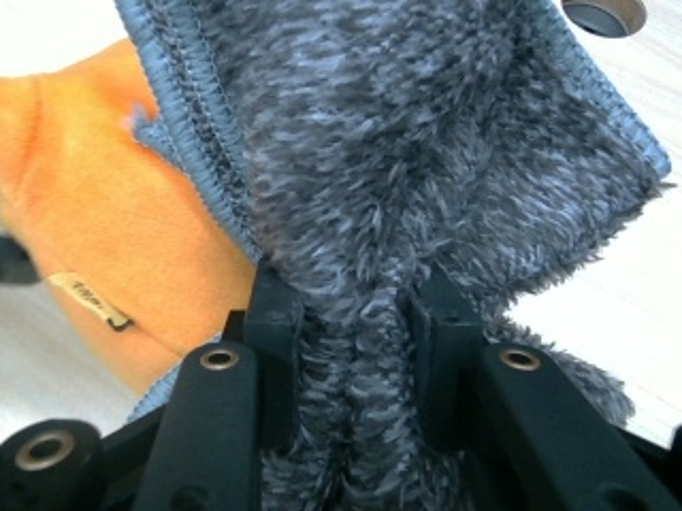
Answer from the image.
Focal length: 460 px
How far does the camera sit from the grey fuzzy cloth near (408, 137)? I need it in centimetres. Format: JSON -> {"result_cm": 7.8}
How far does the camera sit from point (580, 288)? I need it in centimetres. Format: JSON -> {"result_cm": 22.0}
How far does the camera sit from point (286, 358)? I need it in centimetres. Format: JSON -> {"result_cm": 7.1}
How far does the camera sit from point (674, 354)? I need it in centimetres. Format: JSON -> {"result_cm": 21.2}
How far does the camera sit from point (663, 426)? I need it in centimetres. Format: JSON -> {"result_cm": 19.9}
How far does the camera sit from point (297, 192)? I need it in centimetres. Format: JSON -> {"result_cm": 7.6}
